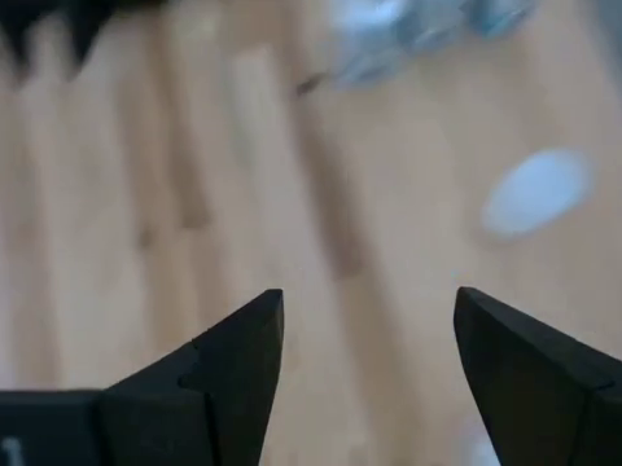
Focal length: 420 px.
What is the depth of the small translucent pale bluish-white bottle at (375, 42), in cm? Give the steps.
Physical size ≈ 7.2 cm
Endpoints: (334, 42), (398, 42)
Size in the image = 398 - 334 = 64 px
Distance = focal length × physical size / size in the image = 420 × 7.2 / 64 = 47.2 cm
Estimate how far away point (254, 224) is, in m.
0.42
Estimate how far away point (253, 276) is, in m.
0.41
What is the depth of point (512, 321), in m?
0.08
